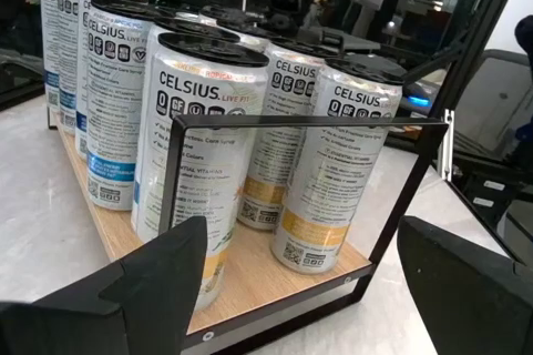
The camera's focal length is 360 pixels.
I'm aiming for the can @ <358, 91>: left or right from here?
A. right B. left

A

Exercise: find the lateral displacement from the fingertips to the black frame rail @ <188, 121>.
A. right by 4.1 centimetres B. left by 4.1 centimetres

B

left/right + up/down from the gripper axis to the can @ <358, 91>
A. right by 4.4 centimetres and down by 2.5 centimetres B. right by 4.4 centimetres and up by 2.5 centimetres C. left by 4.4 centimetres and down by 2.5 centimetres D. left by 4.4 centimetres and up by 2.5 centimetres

B

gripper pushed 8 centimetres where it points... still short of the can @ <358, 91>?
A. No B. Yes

B

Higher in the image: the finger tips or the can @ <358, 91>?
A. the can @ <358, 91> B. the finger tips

A

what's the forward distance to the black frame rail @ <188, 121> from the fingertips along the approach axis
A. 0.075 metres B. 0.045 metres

B

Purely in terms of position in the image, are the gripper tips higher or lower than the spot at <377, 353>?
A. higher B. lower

A

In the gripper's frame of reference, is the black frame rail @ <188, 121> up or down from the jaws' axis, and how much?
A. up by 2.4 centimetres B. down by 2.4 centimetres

A

